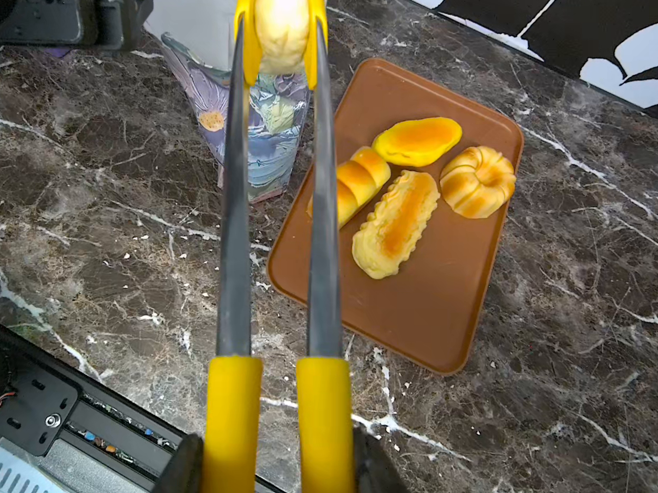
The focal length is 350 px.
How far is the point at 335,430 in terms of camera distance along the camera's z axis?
78 mm

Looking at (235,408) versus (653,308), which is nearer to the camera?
(235,408)

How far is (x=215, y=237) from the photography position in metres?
0.44

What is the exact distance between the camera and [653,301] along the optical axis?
1.834 feet

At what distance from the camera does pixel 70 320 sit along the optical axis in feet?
1.22

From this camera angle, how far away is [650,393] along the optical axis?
1.695ft

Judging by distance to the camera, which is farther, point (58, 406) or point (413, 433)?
point (413, 433)

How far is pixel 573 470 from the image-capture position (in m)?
0.46

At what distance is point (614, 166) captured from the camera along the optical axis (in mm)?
616

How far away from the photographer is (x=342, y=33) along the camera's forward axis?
58.0 centimetres

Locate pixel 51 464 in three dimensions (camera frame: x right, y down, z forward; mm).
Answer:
(-291, 214, 329)

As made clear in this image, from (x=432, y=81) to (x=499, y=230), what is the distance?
0.791 ft

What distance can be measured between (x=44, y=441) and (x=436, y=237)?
20.34 inches

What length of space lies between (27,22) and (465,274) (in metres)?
0.49

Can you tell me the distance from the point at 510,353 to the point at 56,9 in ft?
1.76

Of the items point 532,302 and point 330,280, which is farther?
point 532,302

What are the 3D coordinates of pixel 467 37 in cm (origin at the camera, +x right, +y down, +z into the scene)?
(22.2, -32.4, 63.2)

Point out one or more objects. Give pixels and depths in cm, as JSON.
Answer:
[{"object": "black rail", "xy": [102, 440], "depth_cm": 35.0}]
